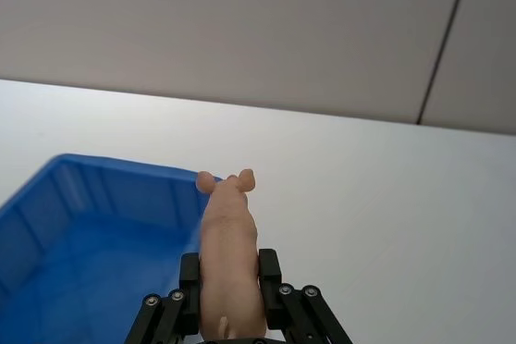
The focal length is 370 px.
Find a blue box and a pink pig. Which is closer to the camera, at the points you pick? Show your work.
Blue box: pixel (56, 274), depth ≈ 32.9 cm
Pink pig: pixel (231, 301), depth ≈ 14.6 cm
Compare the depths: 14.6 < 32.9
Answer: pink pig
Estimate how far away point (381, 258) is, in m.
0.324
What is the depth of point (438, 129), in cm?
46.9
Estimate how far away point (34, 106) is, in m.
0.583
